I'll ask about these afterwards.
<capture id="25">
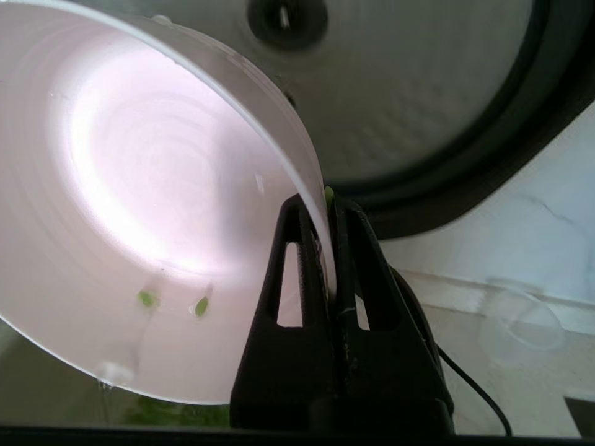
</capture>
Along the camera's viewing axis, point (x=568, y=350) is 21 in out.
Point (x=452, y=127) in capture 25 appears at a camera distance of 9 in.
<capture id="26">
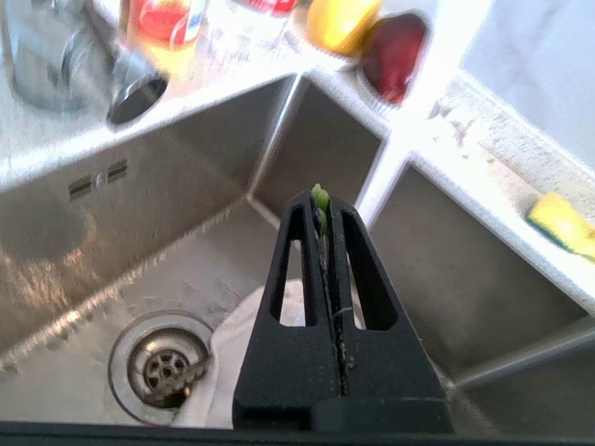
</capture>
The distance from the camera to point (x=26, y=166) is 10 in.
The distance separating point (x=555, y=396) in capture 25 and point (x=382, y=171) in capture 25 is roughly 16 in.
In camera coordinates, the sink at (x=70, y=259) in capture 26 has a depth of 14 in.
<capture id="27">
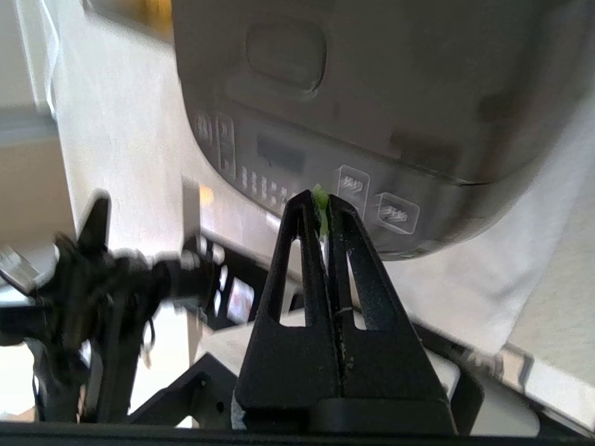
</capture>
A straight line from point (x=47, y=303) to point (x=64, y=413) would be 7 in long.
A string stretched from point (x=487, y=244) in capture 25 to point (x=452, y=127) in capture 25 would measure 12 in.
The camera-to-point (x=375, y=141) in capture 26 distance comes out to 18 in.
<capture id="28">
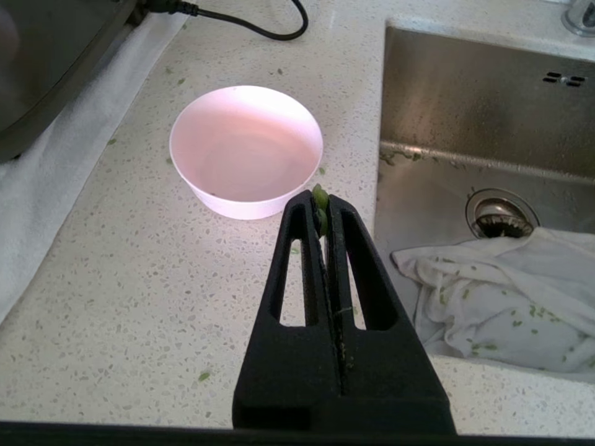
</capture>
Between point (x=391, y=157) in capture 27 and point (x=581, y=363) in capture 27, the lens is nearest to point (x=391, y=157) in capture 27.
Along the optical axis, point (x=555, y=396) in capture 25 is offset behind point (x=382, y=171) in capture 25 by 8 in.
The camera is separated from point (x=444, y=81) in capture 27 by 7 in.
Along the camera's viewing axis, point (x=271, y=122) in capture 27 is 10 in out.
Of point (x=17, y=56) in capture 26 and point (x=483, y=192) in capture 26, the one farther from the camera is point (x=483, y=192) in capture 26.
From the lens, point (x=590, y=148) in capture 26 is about 18 in away.
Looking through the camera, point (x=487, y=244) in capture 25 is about 19 in away.
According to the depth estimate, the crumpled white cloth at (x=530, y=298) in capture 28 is 22 in from the camera.
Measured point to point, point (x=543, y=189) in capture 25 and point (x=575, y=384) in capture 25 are 10 in apart.
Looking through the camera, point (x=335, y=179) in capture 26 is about 20 in away.
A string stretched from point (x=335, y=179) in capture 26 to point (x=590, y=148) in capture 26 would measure 11 in.
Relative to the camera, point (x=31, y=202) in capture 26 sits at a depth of 11 in.
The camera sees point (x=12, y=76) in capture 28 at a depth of 10 in.
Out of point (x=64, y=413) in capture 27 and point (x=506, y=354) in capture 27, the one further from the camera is point (x=64, y=413) in capture 27.
